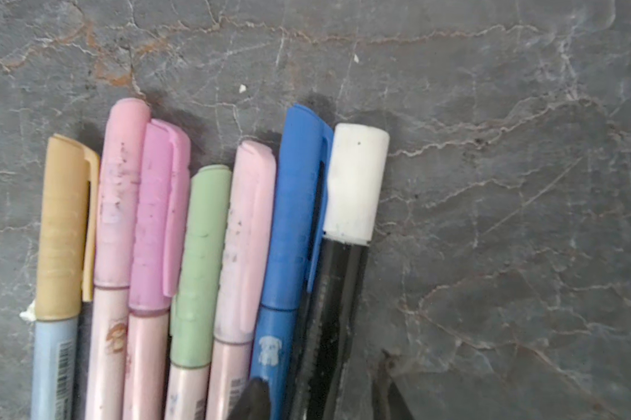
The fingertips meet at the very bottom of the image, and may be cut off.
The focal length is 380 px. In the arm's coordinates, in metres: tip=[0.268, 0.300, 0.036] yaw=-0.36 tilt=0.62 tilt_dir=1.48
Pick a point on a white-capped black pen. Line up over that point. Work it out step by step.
White-capped black pen: pixel (332, 296)
Spot straight below the gripper: (322, 385)
Error right in the image ~ 0.003 m
Error up in the image ~ 0.024 m
Image right, in the arm's axes = (cos(yaw), sin(yaw)) = (cos(-0.36), sin(-0.36)) = (0.936, -0.352)
Image up, in the arm's axes = (-sin(yaw), cos(yaw)) = (0.352, 0.936)
Move = error right * image right + error up * image up = 0.003 * (0.936, -0.352) + 0.024 * (0.352, 0.936) = (0.011, 0.021) m
Target = tip + move = (0.268, 0.300) + (0.011, 0.021) = (0.279, 0.321) m
Length of the move = sqrt(0.011**2 + 0.021**2) = 0.024 m
Already lined up (within 0.02 m)? 0.024 >= 0.02, so no
